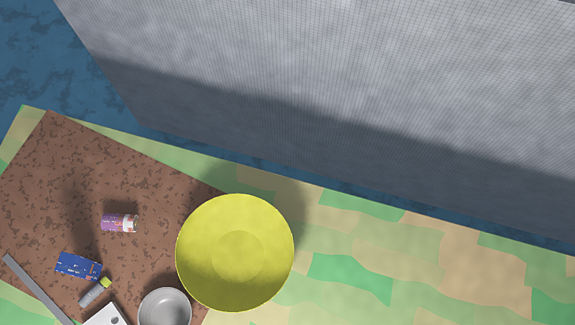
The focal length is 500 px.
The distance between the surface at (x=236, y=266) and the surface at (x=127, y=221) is 22.2 centimeters.
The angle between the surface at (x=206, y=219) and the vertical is 48°.
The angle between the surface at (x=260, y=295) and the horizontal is 41°.
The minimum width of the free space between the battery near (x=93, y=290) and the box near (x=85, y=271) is 0.5 centimeters.
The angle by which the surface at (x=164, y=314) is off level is 0°.
